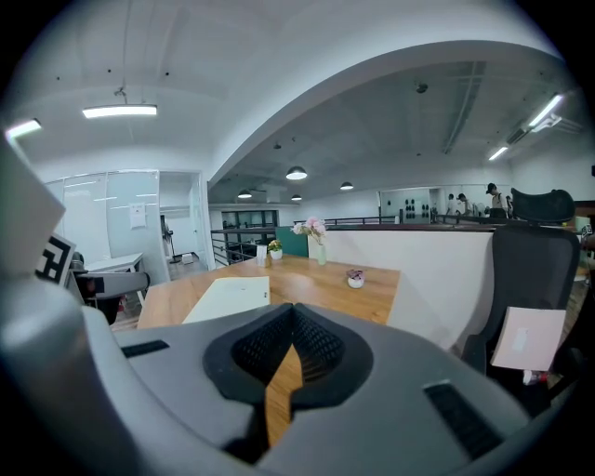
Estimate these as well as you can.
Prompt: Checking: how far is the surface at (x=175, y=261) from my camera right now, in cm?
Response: 391.3 cm.

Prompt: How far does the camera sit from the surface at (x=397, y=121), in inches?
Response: 89.2 in.

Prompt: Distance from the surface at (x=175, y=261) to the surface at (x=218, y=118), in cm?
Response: 454.3 cm.

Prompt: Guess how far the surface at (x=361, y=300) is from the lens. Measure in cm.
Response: 43.9 cm.

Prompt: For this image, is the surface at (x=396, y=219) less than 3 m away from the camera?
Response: No.

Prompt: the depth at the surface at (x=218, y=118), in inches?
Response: 87.0 in.

